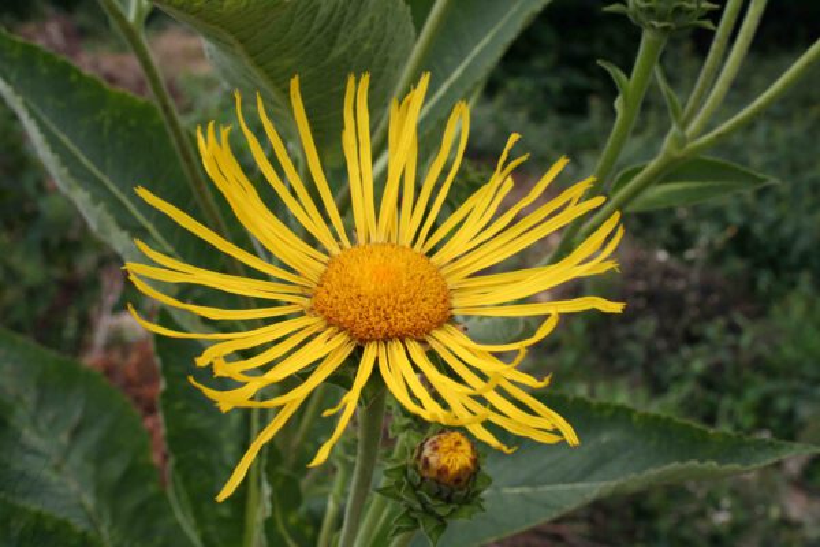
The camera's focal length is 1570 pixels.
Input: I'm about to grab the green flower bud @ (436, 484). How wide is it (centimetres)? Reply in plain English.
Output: The width of the green flower bud @ (436, 484) is 1.8 centimetres.
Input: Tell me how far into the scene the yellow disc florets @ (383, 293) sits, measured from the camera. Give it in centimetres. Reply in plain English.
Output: The distance from the camera to the yellow disc florets @ (383, 293) is 24.1 centimetres.
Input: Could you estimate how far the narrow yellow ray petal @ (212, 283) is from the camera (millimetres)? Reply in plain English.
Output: In camera coordinates, the narrow yellow ray petal @ (212, 283) has a depth of 244 millimetres.
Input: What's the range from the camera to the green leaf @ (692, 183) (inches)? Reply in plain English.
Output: The green leaf @ (692, 183) appears at a camera distance of 11.4 inches.
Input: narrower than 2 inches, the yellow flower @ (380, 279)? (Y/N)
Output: N
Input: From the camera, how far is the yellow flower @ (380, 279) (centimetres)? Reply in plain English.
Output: The z-distance from the camera to the yellow flower @ (380, 279) is 24.4 centimetres.
